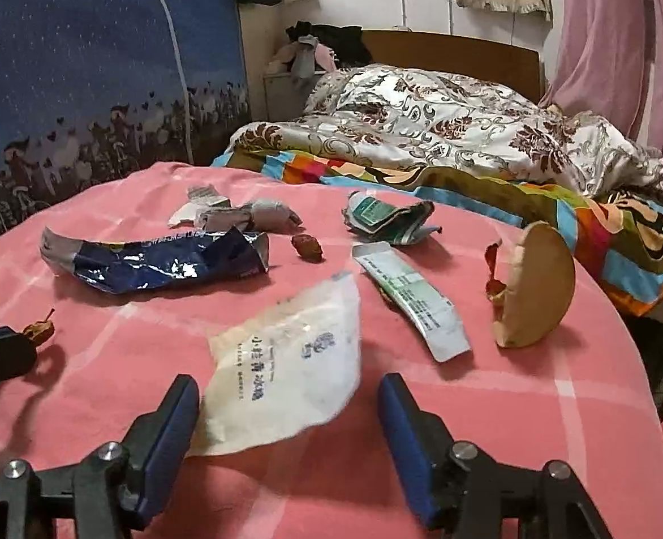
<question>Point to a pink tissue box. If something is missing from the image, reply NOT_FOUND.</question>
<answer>NOT_FOUND</answer>
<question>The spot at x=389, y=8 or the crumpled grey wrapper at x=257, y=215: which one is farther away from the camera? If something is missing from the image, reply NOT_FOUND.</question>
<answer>spot at x=389, y=8</answer>
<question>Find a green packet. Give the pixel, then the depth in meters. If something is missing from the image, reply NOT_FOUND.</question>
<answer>x=384, y=215, 0.22 m</answer>
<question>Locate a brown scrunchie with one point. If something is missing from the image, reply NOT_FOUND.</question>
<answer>NOT_FOUND</answer>
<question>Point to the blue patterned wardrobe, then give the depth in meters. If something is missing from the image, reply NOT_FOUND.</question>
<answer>x=65, y=77, 0.64 m</answer>
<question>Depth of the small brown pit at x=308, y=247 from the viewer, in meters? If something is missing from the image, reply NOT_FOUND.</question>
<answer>0.20</answer>
